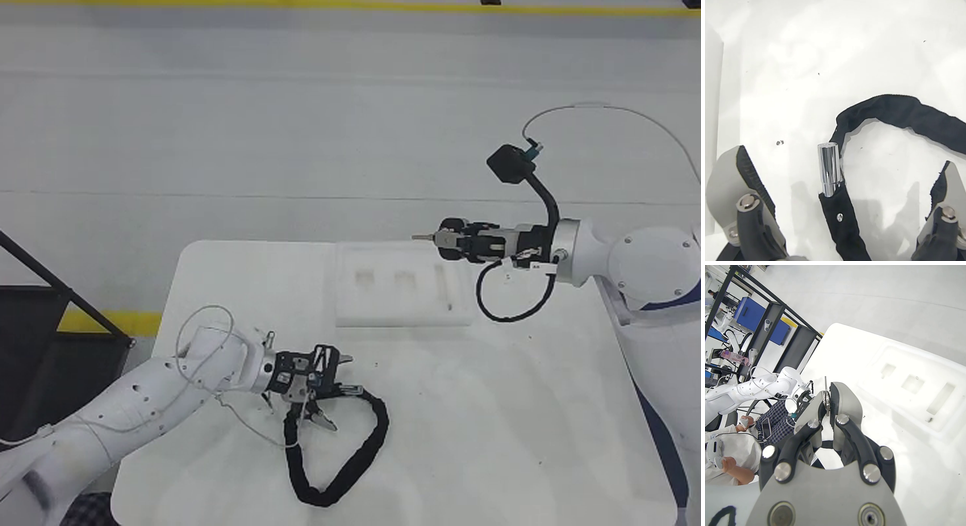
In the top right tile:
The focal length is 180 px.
To grasp the chrome lock cylinder at (828,170), the gripper must open about 2.0 cm.
Tip to tip, the chrome lock cylinder at (828,170) measures about 4.6 cm.
